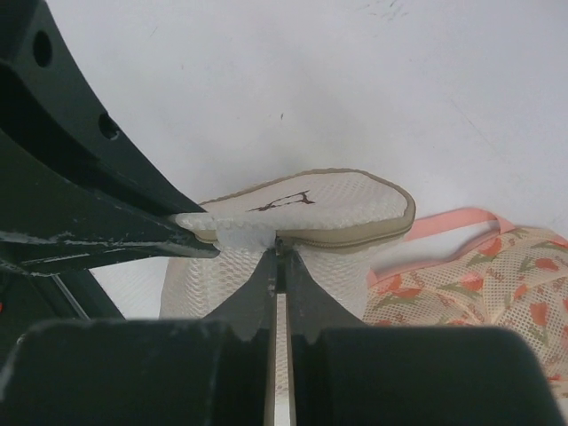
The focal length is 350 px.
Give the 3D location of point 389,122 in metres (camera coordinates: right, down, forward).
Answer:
(0.122, -0.111, 0.404)

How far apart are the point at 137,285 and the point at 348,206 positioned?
0.289 metres

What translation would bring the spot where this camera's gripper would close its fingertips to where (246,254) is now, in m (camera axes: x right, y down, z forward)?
(-0.017, 0.000, 0.017)

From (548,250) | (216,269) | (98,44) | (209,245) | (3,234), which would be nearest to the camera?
(3,234)

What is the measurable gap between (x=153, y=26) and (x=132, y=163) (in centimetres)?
37.5

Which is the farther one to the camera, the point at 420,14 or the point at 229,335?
the point at 420,14

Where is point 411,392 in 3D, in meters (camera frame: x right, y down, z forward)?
(0.011, 0.015, 0.029)

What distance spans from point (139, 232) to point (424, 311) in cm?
29.9

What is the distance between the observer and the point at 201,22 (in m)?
0.412

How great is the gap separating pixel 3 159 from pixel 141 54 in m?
0.394

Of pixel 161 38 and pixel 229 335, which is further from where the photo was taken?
pixel 161 38

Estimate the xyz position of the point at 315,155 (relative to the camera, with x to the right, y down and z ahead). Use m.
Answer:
(0.035, -0.070, 0.395)

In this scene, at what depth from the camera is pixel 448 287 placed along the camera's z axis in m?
0.353

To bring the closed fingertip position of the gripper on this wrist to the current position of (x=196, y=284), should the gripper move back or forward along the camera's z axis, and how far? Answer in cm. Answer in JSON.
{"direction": "forward", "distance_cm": 3.9}

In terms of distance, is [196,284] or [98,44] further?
[98,44]

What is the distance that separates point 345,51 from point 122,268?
1.175ft

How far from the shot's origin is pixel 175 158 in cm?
38.7

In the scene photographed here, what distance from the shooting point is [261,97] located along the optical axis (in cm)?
40.2

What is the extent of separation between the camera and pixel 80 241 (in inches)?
3.91

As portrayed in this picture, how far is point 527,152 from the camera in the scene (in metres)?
0.408

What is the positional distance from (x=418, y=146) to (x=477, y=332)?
405mm

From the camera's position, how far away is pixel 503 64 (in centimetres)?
42.3

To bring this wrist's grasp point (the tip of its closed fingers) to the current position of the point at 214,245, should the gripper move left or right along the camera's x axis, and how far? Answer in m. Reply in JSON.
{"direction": "left", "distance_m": 0.031}

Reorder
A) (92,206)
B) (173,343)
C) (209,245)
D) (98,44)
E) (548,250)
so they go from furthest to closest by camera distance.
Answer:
(98,44) → (548,250) → (209,245) → (92,206) → (173,343)

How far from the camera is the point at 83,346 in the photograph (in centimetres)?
3.2

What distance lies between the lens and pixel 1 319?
1.139ft

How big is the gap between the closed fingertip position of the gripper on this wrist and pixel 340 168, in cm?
26.3
